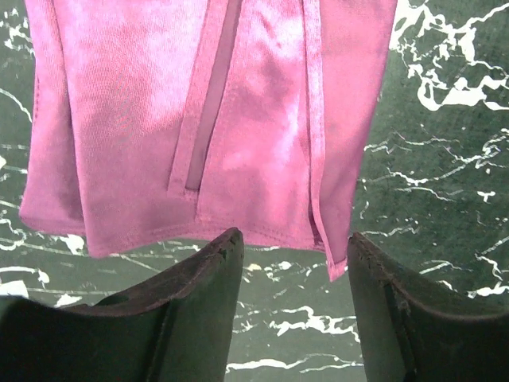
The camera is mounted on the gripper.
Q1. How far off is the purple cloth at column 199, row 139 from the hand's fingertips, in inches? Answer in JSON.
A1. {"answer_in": 3.2}

